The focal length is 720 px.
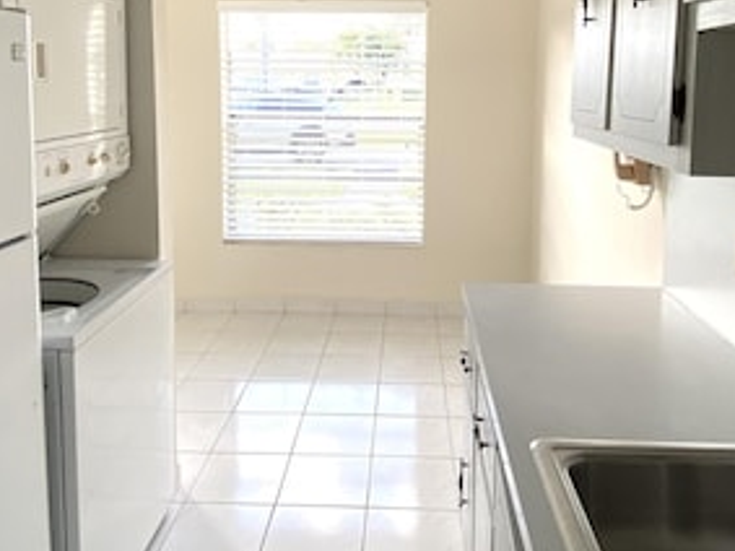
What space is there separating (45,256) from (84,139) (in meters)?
0.62

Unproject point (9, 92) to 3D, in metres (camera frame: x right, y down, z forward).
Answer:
(-0.76, -0.40, 1.51)

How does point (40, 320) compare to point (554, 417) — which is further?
point (40, 320)

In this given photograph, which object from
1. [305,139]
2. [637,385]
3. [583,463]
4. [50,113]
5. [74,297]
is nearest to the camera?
[583,463]

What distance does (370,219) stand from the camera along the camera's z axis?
4706mm

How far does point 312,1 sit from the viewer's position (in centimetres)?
427

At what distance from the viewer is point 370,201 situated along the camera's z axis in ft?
15.3

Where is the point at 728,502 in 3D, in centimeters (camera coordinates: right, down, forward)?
(65, 39, 136)

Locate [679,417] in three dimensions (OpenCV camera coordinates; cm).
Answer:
(62, 27, 149)

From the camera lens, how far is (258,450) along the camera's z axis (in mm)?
3227

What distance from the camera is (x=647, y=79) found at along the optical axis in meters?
1.54

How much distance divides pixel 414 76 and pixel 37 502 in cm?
334

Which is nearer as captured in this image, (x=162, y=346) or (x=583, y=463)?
(x=583, y=463)

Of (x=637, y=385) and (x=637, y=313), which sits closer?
(x=637, y=385)

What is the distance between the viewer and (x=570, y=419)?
1478 mm

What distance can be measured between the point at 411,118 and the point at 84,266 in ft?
8.25

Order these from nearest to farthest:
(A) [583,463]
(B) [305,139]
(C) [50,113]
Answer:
(A) [583,463] → (C) [50,113] → (B) [305,139]

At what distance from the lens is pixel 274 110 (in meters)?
4.50

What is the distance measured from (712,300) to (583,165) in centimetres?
135

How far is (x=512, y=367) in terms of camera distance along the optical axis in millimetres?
1724

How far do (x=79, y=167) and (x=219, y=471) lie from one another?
146 centimetres

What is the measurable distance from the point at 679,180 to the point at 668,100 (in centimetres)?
83

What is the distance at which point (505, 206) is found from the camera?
4612mm
